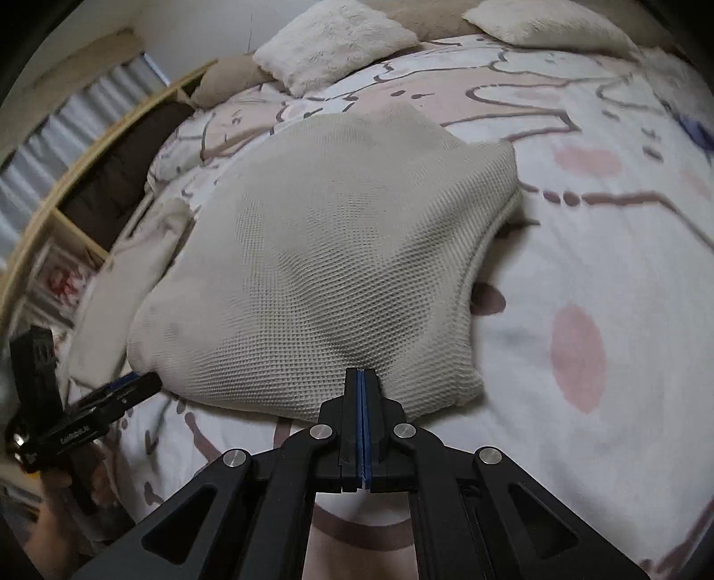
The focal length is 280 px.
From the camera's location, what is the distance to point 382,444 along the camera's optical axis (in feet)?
0.239

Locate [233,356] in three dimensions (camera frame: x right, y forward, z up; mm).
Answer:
(-65, 129, -25)

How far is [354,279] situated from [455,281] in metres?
0.043

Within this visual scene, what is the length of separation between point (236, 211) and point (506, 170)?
17.9 cm

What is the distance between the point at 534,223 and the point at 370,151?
12.0 centimetres

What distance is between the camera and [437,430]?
95 millimetres

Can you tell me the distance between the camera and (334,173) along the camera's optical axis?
16.1 centimetres

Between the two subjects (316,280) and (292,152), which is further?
(292,152)

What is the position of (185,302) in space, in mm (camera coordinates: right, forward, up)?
(-129, 175, 3)

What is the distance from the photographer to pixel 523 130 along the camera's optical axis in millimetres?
175

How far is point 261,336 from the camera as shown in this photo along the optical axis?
0.128m

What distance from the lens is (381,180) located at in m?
0.151

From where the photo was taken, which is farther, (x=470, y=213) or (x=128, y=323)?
(x=128, y=323)

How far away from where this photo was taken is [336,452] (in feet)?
0.239

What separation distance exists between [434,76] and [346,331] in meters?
0.455

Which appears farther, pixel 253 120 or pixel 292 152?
pixel 253 120

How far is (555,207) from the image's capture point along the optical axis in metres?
0.126
